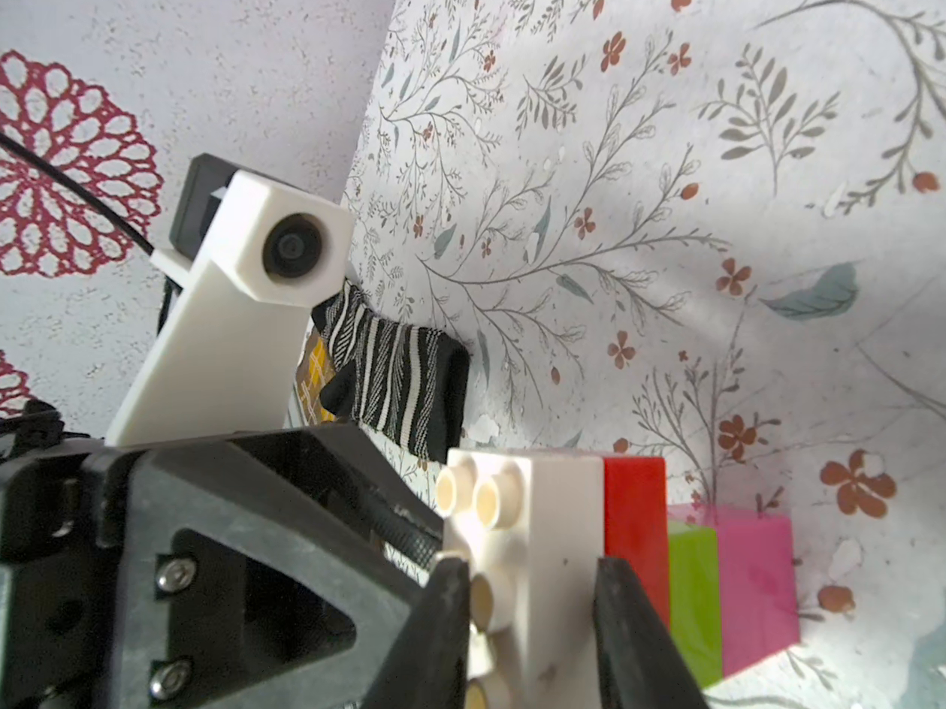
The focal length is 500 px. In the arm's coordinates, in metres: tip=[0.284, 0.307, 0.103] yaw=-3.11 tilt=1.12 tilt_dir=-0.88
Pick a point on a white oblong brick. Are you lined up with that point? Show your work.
White oblong brick: pixel (557, 547)
Going straight down, the gripper lands at: (662, 570)
Offset right in the image ~ 0.009 m (measured parallel to the ground, though from here the point appears left of the landing spot)
Offset up in the image ~ 0.008 m
Image right, in the arm's axes = (cos(yaw), sin(yaw)) = (cos(-3.11), sin(-3.11)) = (-1.000, -0.032)
Image up, in the arm's axes = (-sin(yaw), cos(yaw)) = (0.032, -1.000)
Move = offset right * image right + offset up * image up = 0.009 * (-1.000, -0.032) + 0.008 * (0.032, -1.000) = (-0.009, -0.008) m
Target = tip + move = (0.284, 0.307) + (-0.009, -0.008) = (0.275, 0.299) m
Length of the move = sqrt((-0.009)**2 + (-0.008)**2) = 0.012 m
Lined up (within 0.02 m)? 0.012 < 0.02, so yes
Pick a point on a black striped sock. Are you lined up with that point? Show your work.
Black striped sock: pixel (394, 367)
Going straight down, the gripper lands at: (662, 570)
Offset right in the image ~ -0.272 m
Offset up in the image ~ 0.095 m
Image right, in the arm's axes = (cos(yaw), sin(yaw)) = (cos(-3.11), sin(-3.11)) = (-1.000, -0.032)
Image up, in the arm's axes = (-sin(yaw), cos(yaw)) = (0.032, -1.000)
Move = offset right * image right + offset up * image up = -0.272 * (-1.000, -0.032) + 0.095 * (0.032, -1.000) = (0.275, -0.086) m
Target = tip + move = (0.284, 0.307) + (0.275, -0.086) = (0.559, 0.221) m
Length of the move = sqrt(0.275**2 + (-0.086)**2) = 0.288 m
Lined up (within 0.02 m)? 0.288 >= 0.02, so no
